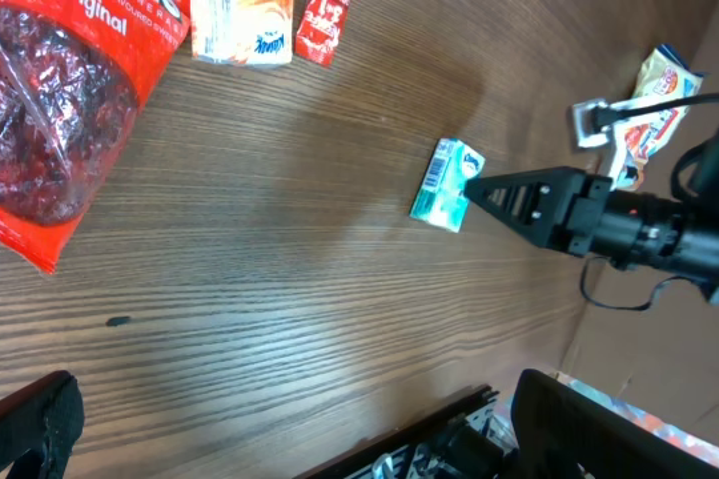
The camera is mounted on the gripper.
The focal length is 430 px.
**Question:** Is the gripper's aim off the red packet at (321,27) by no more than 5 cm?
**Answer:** No.

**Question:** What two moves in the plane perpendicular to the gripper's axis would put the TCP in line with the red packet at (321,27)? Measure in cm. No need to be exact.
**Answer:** right: 1 and up: 7

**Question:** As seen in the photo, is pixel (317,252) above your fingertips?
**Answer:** Yes.

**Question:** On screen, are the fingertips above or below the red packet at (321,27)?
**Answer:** Below.

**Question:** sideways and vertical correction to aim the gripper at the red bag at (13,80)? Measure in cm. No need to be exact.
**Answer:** left: 9 and up: 6

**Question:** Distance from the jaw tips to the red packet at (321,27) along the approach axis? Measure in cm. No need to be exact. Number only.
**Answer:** 22

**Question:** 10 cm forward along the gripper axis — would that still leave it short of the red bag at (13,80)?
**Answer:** No.

